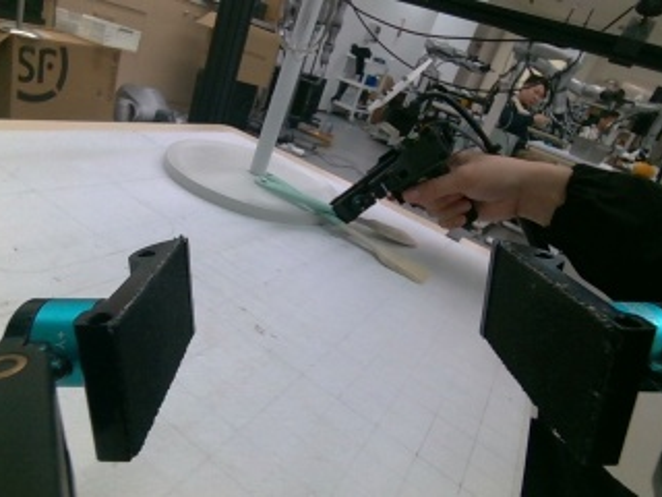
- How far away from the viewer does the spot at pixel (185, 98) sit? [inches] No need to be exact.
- Somewhere near 123 in.
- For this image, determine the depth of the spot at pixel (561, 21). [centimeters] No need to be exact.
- I'd say 96 cm.
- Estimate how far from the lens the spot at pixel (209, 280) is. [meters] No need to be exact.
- That's 0.31 m.
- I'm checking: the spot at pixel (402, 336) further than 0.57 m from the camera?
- No.
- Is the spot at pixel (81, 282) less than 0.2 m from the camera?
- No.
